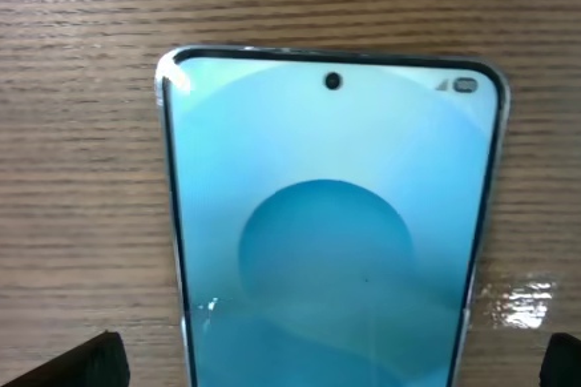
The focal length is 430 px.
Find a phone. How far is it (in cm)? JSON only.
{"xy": [334, 146], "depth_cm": 9.1}
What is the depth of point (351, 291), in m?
0.10
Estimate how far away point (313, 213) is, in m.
0.10
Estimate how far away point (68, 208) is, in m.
0.10
